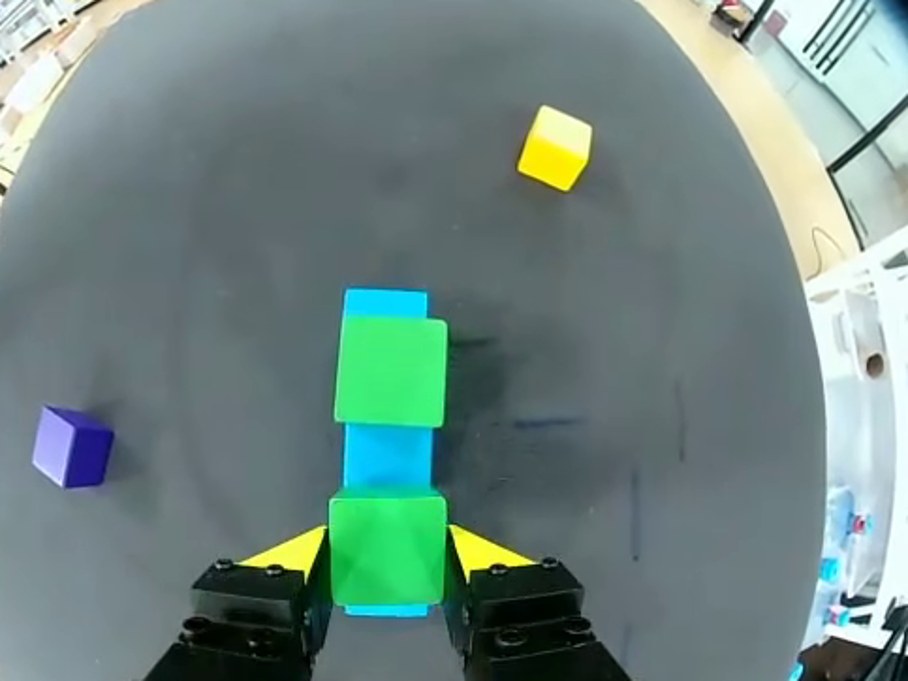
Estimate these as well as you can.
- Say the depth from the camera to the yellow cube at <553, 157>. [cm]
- 16.4 cm.
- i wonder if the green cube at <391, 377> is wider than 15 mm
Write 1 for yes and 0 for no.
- 1
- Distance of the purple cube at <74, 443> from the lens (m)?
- 0.131 m.
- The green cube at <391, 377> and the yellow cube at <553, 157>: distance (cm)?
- 14.9 cm.
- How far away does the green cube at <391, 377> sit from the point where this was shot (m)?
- 0.105 m.
